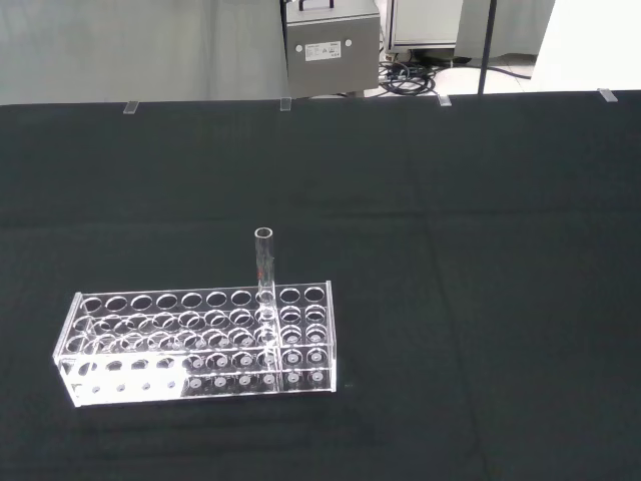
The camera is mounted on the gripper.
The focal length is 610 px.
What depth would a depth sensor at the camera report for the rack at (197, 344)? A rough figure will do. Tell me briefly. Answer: The depth of the rack at (197, 344) is 58 centimeters.
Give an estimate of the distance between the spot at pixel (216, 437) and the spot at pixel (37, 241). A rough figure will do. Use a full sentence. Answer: The straight-line distance between the spot at pixel (216, 437) and the spot at pixel (37, 241) is 38 centimeters.
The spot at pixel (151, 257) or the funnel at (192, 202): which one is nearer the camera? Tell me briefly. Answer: I can't tell, because I don't see any funnel.
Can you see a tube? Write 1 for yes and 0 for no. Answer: 1
